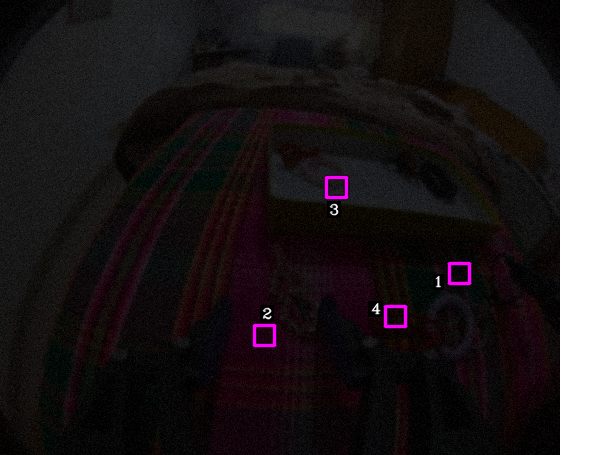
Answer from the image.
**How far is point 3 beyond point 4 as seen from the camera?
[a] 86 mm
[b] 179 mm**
[a]

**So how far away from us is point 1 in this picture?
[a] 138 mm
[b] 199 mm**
[a]

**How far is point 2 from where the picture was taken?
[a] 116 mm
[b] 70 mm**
[a]

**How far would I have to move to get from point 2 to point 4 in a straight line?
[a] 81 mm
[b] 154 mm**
[a]

